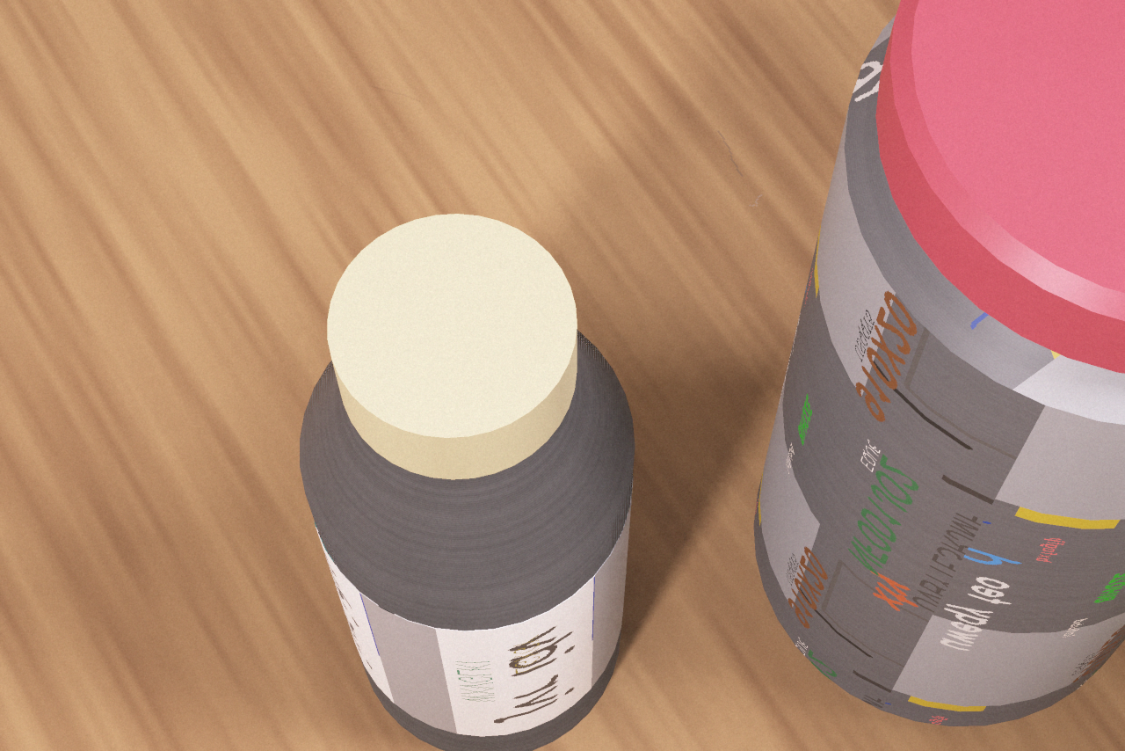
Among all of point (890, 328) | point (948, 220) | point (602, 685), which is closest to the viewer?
point (948, 220)

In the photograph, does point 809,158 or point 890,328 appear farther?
point 809,158

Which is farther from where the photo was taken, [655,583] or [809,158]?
[809,158]

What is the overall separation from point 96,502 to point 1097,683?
0.592 feet

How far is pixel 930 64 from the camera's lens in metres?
0.211

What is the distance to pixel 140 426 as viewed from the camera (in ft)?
1.179

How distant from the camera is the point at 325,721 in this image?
33.6 cm

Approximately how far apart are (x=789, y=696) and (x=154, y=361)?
13.2cm

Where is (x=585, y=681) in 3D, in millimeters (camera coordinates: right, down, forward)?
(4, 49, 315)

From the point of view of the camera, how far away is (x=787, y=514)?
0.305m

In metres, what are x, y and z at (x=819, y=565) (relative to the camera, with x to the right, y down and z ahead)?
(0.039, 0.029, 0.299)

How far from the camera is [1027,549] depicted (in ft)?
0.825

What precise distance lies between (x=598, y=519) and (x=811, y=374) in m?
0.036

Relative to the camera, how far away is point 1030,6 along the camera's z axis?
21.4 cm

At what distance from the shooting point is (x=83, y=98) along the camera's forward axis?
390mm

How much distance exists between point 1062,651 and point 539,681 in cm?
7.9

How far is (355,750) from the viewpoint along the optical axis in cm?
33.4
